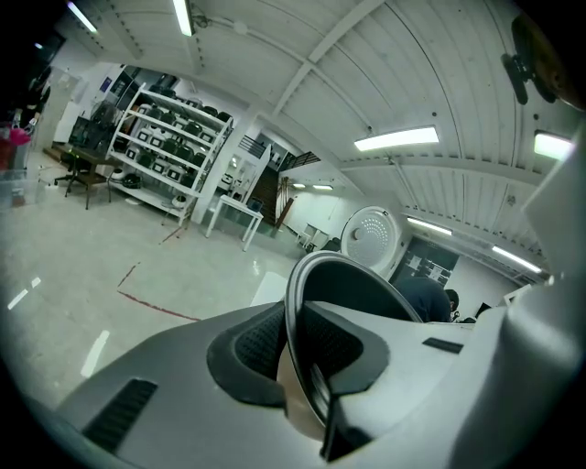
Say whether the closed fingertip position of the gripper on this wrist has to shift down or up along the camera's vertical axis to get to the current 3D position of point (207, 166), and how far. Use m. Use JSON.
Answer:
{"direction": "up", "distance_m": 1.273}

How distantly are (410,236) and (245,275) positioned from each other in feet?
17.210

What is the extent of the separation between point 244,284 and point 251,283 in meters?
0.125

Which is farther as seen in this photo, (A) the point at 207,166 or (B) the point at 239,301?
(A) the point at 207,166

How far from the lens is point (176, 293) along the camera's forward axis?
36.45 inches

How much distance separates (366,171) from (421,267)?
3664 millimetres

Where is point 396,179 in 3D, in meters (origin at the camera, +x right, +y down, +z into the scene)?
(2.262, -1.226, 2.510)

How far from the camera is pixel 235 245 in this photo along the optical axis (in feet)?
8.384

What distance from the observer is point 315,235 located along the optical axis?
4.485 m

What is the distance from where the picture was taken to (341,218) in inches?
168.18

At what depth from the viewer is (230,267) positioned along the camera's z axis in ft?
5.877

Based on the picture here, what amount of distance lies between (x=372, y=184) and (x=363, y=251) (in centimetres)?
374.6

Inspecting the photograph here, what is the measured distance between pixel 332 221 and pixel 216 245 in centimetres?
361.6

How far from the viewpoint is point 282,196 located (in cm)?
492.0

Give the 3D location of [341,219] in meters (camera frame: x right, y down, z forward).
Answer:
(1.512, -0.493, 4.292)

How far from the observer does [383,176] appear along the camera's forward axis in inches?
107.75

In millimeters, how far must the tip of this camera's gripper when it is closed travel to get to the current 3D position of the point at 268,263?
2599

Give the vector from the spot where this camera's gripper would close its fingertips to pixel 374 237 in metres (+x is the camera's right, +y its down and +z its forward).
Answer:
(0.307, -0.042, 0.384)

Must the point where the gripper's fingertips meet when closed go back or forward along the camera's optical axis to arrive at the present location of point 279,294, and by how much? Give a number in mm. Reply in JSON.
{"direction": "forward", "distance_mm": 409}

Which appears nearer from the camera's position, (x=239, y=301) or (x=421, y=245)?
(x=239, y=301)

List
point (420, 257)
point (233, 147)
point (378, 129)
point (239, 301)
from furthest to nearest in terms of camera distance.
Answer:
point (420, 257)
point (233, 147)
point (378, 129)
point (239, 301)

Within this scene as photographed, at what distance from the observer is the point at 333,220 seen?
178.63 inches

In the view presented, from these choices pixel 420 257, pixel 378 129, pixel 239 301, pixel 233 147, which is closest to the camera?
pixel 239 301

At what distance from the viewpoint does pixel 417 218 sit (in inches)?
106.66

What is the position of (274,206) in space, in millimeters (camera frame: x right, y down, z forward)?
(-719, -1030, 4955)

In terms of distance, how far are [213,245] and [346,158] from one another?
3.418 meters

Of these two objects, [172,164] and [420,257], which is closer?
[172,164]
